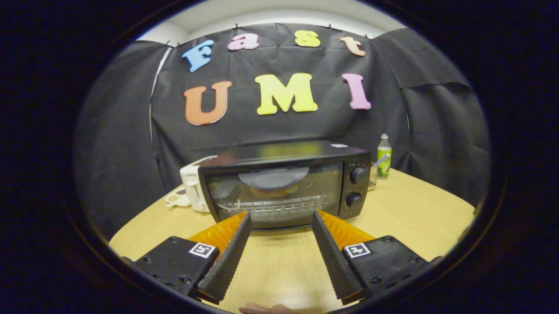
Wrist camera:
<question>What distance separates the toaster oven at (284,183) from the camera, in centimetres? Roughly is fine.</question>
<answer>22 centimetres.</answer>
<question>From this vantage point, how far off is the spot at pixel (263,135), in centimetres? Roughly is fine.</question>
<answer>73 centimetres.</answer>
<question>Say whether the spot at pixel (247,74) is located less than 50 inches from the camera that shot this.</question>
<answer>Yes.</answer>
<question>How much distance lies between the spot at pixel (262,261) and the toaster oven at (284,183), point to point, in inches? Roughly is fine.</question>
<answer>7 inches.</answer>
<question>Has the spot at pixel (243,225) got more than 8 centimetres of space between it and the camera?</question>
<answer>Yes.</answer>
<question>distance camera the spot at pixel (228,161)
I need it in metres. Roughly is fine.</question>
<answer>0.25 metres.</answer>
